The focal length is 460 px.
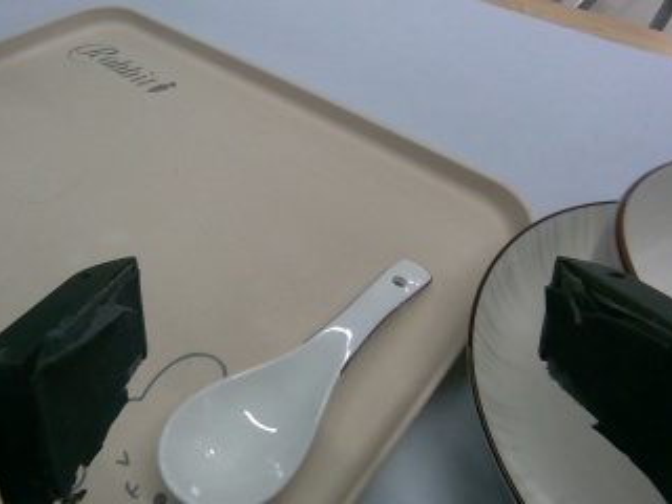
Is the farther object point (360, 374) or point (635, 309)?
point (360, 374)

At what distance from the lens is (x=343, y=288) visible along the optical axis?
0.686ft

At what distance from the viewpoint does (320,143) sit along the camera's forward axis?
0.27 metres

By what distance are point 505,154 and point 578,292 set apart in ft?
0.71

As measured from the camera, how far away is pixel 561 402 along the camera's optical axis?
17.7 centimetres

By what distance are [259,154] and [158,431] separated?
16.1cm

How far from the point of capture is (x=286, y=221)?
233mm

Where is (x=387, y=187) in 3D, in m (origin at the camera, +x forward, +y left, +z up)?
(0.252, -0.028, 0.035)

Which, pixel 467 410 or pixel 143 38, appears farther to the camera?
pixel 143 38

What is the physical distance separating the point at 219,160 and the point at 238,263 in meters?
0.08

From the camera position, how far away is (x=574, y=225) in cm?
20.6

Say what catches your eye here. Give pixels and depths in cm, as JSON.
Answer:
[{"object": "spoon", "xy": [269, 410], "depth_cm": 16.2}, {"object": "tray", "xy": [175, 190], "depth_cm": 24.3}, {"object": "plate", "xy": [521, 355], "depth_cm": 18.6}]

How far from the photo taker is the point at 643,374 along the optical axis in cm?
7.3

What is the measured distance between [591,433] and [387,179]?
15.0 centimetres

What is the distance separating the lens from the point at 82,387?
0.07 meters

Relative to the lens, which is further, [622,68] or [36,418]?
[622,68]

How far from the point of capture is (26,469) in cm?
6.0

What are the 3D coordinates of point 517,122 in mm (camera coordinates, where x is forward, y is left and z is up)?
(303, -117, 84)
